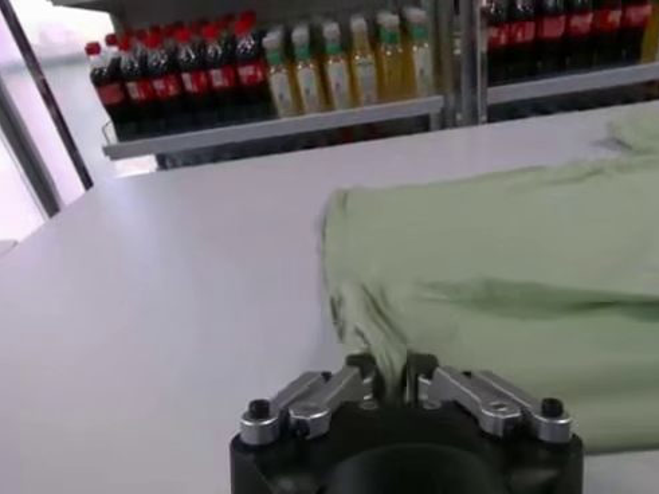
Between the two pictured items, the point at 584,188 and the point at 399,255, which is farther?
the point at 584,188

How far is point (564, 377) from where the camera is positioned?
23.9cm

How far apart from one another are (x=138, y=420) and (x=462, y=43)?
3.205 feet

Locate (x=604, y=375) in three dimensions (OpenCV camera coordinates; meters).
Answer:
(0.156, 0.072, 0.237)

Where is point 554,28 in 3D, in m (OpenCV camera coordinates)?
(0.559, -0.540, 1.057)

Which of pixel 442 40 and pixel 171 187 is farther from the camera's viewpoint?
pixel 442 40

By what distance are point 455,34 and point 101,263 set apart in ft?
2.905

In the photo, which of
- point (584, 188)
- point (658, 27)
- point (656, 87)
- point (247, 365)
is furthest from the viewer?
point (656, 87)

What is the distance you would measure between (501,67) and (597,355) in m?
1.051

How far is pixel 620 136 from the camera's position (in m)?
0.510

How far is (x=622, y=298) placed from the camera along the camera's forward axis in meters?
0.267

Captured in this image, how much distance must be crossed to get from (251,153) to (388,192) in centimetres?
104.7

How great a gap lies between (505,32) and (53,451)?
46.67 inches

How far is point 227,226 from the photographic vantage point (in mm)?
486

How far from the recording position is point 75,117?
181.7 cm

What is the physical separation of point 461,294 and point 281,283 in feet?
0.496

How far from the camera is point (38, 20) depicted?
64.90 inches

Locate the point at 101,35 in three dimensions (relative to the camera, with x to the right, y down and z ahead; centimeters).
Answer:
(-81.0, -75.3, 164.8)

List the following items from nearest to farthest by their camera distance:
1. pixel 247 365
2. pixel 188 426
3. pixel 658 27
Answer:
pixel 188 426 < pixel 247 365 < pixel 658 27

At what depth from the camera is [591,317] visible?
0.859ft

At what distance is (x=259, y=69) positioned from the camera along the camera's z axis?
111.9cm

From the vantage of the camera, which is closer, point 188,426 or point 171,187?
point 188,426

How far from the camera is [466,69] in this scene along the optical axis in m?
0.989
